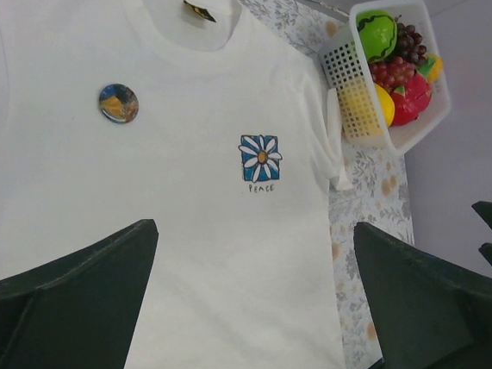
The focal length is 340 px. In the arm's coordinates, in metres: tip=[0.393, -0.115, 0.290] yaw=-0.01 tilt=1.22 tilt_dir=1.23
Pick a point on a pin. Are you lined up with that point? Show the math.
Pin: at (119, 104)
Spot straight below the gripper: (82, 245)
Error right in the picture ≈ 0.018 m
Error up in the picture ≈ 0.155 m
Picture right, in the arm's axes = (cos(yaw), sin(yaw)) = (cos(-0.01), sin(-0.01)) = (1.000, -0.010)
Picture up, in the arm's axes = (-sin(yaw), cos(yaw)) = (0.010, 1.000)
Move = error right × picture right + error up × picture up = 0.018 × (1.000, -0.010) + 0.155 × (0.010, 1.000) = (0.020, 0.155) m
Target = tip + move = (0.393, -0.115) + (0.020, 0.155) = (0.413, 0.040) m
Distance to move = √(0.020² + 0.155²) = 0.156 m
Lined up (within 0.02 m)? 0.156 ≥ 0.02, so no
